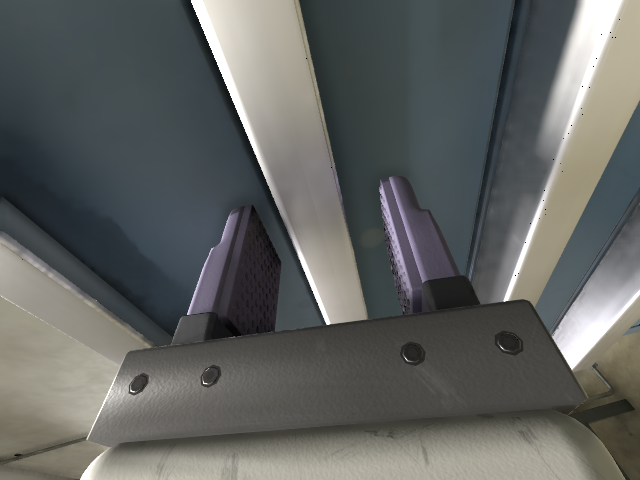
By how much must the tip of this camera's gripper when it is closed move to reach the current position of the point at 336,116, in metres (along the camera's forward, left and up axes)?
(-0.007, -0.005, 0.045)

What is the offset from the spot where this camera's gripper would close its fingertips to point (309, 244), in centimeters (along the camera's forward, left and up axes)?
(-0.8, 0.6, -0.8)

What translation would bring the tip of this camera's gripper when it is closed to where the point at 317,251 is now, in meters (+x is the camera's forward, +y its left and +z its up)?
(-0.005, 0.003, -0.011)

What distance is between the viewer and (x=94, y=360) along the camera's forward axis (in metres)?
0.996

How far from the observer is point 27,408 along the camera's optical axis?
1.120 metres

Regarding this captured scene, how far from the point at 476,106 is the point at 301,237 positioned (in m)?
0.097

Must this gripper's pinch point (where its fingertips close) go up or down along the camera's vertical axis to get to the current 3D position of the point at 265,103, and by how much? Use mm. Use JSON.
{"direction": "up", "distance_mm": 32}

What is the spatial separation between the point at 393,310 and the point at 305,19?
196 millimetres

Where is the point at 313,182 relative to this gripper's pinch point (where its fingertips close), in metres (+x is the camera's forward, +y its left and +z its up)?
(-0.028, 0.004, 0.014)

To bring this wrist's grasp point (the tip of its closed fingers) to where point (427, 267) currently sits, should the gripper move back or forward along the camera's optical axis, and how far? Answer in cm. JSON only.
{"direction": "back", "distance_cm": 5.1}

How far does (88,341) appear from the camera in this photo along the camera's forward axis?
138 mm

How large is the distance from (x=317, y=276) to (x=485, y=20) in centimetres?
11.9

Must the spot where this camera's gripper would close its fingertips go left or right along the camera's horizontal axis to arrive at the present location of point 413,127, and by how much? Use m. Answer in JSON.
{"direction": "right", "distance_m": 0.040}

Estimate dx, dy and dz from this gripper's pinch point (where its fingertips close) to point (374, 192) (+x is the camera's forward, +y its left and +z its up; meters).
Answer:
(0.023, -0.026, 0.018)

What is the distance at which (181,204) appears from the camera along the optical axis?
0.138 metres

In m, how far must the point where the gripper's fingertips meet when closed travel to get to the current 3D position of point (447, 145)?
0.071

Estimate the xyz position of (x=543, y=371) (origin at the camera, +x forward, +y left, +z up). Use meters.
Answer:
(0.052, -0.039, -0.023)

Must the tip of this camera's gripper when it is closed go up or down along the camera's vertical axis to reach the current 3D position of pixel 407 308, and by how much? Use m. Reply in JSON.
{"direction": "down", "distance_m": 0.026}

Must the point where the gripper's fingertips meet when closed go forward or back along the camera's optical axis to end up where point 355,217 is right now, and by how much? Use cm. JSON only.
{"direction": "forward", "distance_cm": 3.2}

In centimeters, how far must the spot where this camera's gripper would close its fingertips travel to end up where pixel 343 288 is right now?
3.5
